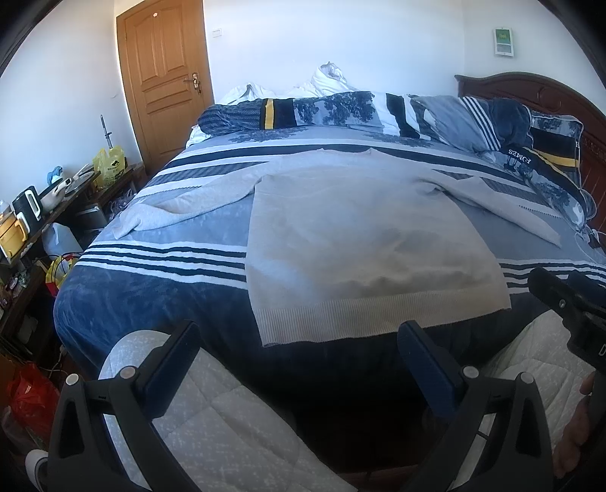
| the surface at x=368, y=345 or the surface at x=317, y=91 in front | surface at x=368, y=345 |
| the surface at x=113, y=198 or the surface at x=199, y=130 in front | surface at x=199, y=130 |
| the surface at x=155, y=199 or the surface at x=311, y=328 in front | surface at x=311, y=328 |
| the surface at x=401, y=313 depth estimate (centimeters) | 26.8 |
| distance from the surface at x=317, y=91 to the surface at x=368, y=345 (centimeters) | 138.2 |
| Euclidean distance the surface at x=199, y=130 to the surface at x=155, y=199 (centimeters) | 70.9 |
